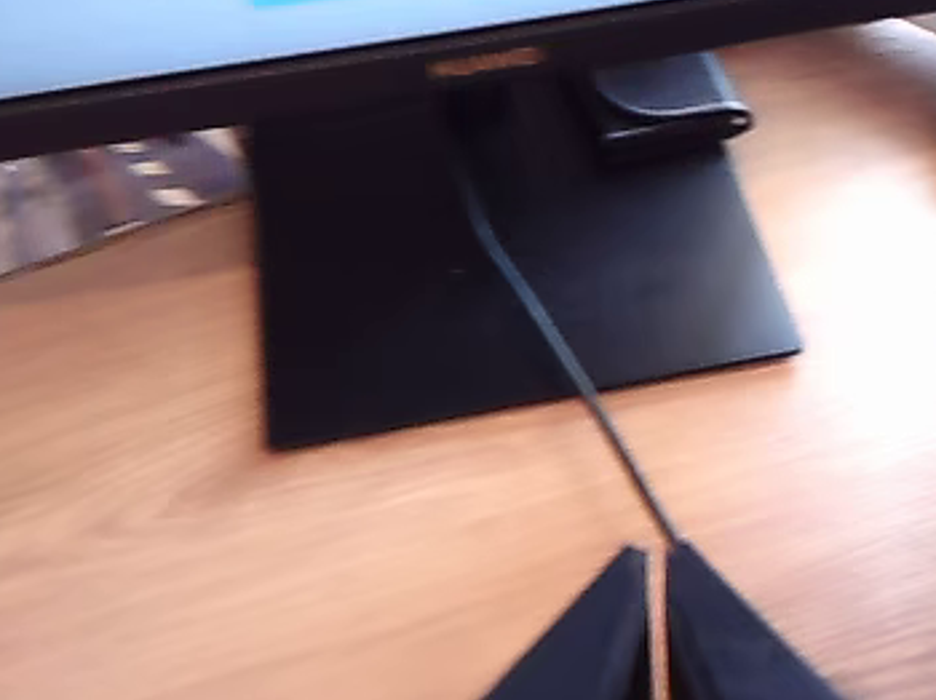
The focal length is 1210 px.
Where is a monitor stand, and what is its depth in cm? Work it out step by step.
Location: (397, 329)
Opposite edges: (261, 288), (742, 198)
Size in pixels = sqrt((742 - 261)^2 + (288 - 198)^2) = 489 px
Physical size: about 18.1 cm
Depth = focal length * physical size / size in pixels = 1210 * 18.1 / 489 = 44.8 cm
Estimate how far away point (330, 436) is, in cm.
39.4
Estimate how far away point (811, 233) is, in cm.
45.5
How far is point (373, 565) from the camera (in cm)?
36.9
